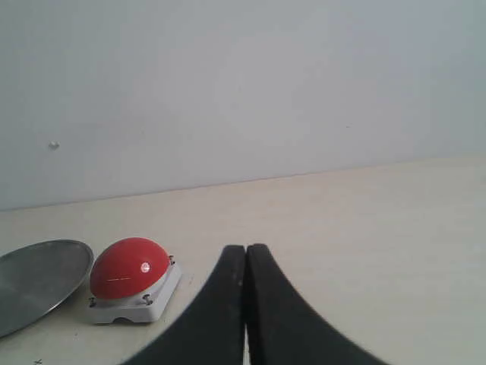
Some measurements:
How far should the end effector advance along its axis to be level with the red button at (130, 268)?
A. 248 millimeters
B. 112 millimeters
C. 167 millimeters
A
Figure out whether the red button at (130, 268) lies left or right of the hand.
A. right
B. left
B
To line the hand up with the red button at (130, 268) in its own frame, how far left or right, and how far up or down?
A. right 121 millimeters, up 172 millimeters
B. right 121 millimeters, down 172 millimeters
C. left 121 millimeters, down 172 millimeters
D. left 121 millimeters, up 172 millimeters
C
